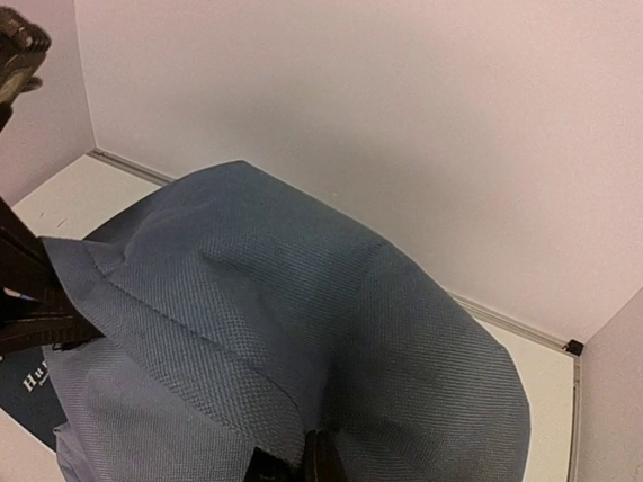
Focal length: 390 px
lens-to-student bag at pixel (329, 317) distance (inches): 5
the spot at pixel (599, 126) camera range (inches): 15
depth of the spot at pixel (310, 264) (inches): 5
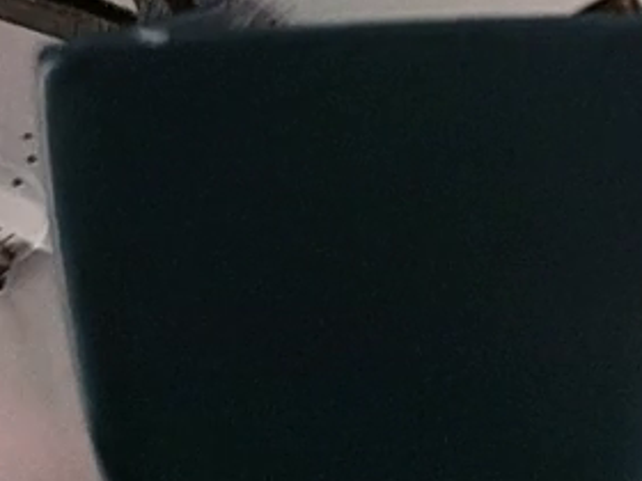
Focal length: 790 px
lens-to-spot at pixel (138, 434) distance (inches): 2
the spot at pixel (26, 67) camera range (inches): 25
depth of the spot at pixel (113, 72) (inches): 2
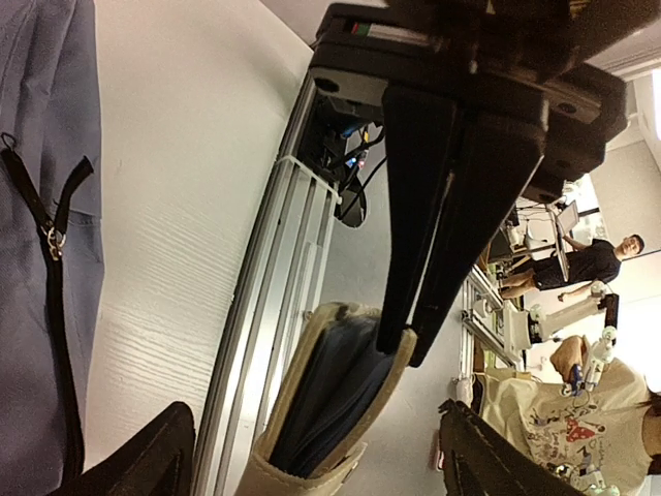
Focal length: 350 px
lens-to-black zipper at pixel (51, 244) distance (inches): 6
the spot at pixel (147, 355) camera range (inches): 10
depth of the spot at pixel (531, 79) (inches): 3
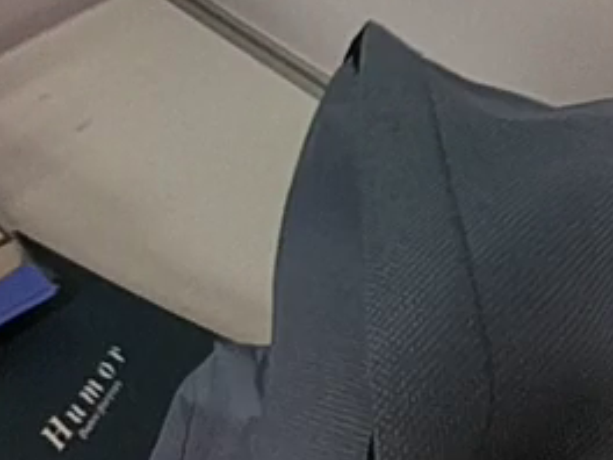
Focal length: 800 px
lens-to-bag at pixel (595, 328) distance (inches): 5
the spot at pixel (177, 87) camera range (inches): 31
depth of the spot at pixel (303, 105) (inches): 30
